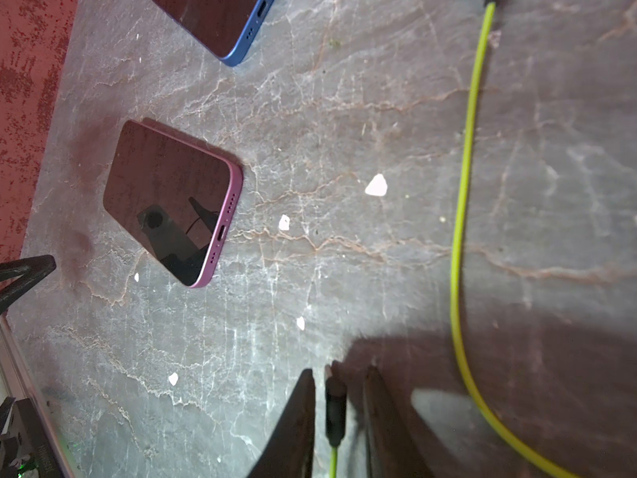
**Question:** Which one is farther, camera-wise: the plug at (336, 408) or the port at (222, 233)?
**Answer:** Between the plug at (336, 408) and the port at (222, 233), the more distant from the lens is the port.

**Question:** At what distance from the camera does the spot at (38, 238) appear? A rough figure will do.
**Answer:** The distance between the lens and the spot at (38, 238) is 14 inches.

**Question:** Please tell me the depth of the spot at (206, 318) as seen from the camera. A rough figure will do.
**Answer:** The distance from the camera to the spot at (206, 318) is 6 inches.

**Question:** Out of the spot at (563, 253) and the spot at (73, 42), which one is the farther away?
**Answer:** Of the spot at (563, 253) and the spot at (73, 42), the one with the larger depth is the spot at (73, 42).

